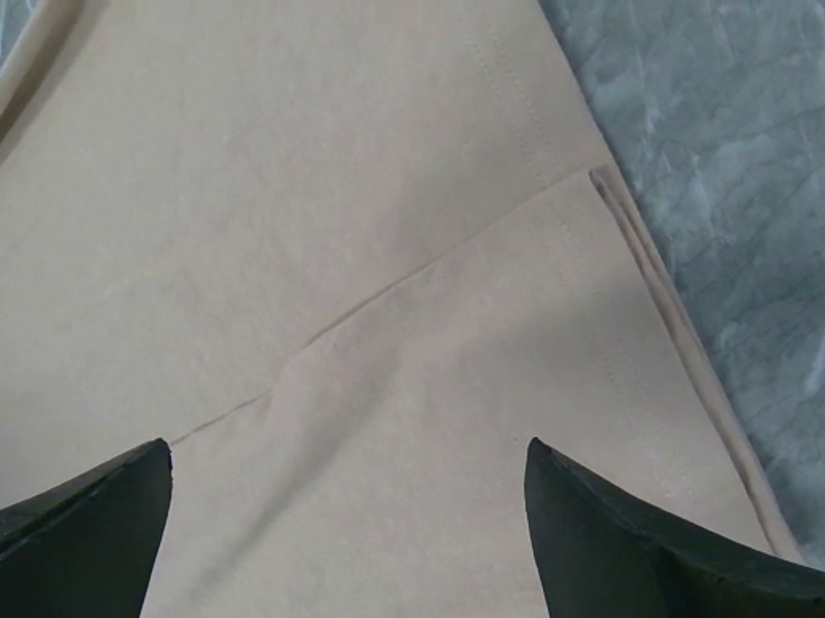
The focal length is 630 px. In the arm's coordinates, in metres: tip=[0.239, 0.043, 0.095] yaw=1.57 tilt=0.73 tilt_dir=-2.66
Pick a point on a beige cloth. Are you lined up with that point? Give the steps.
Beige cloth: at (306, 240)
Spot straight below the gripper: (448, 378)
Offset right in the picture ≈ -0.055 m
Offset up in the picture ≈ 0.048 m
Picture right, in the arm's axes = (cos(yaw), sin(yaw)) = (cos(1.57), sin(1.57)) = (0.001, 1.000)
Picture up, in the arm's axes = (-sin(yaw), cos(yaw)) = (-1.000, 0.001)
Move = offset right · picture right + offset up · picture up = -0.055 · (0.001, 1.000) + 0.048 · (-1.000, 0.001) = (-0.048, -0.055) m
New position = tip + move = (0.239, 0.043) + (-0.048, -0.055) = (0.191, -0.012) m
Length of the move = √((-0.048)² + (-0.055)²) = 0.073 m
Lined up (within 0.02 m)? 0.073 ≥ 0.02, so no
